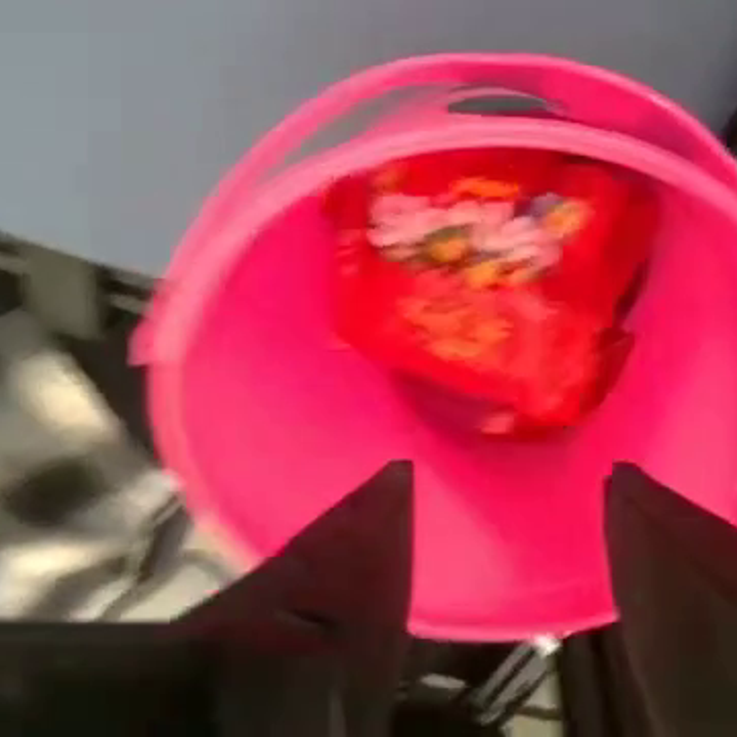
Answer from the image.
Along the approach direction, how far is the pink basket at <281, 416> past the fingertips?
~7.4 cm

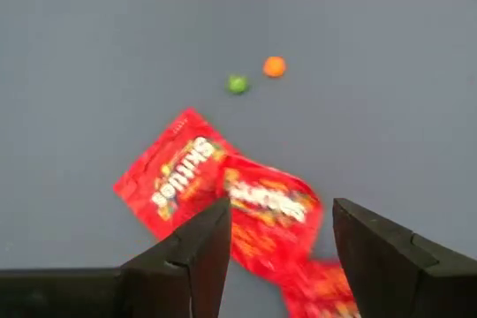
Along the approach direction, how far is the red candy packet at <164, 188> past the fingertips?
~8.6 cm

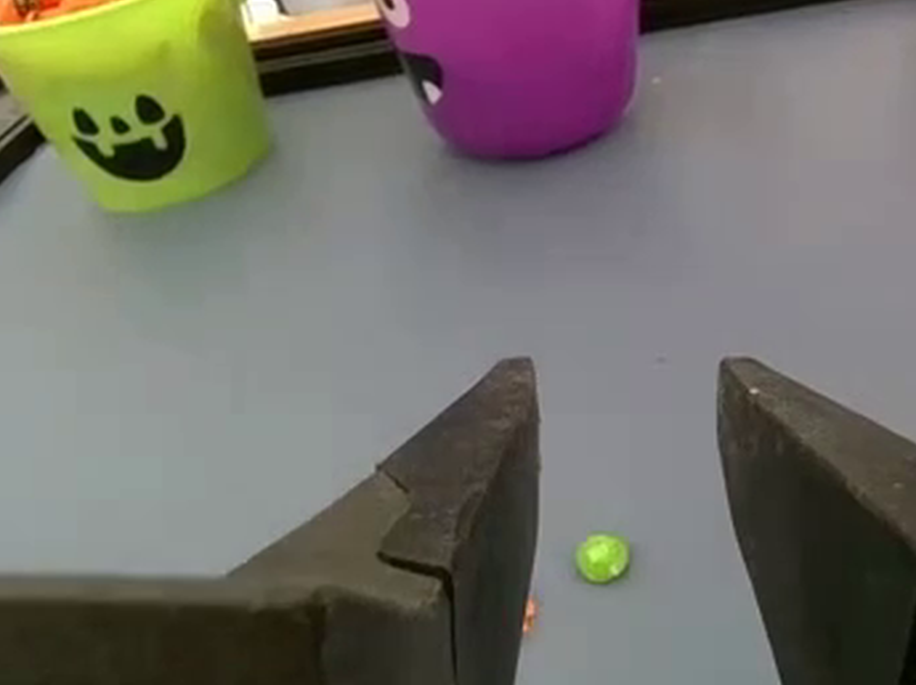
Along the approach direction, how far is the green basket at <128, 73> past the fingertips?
~34.2 cm

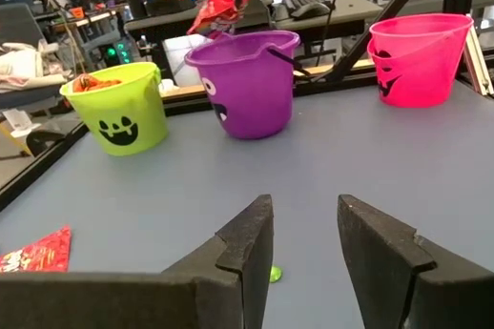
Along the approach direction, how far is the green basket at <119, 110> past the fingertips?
~35.6 cm

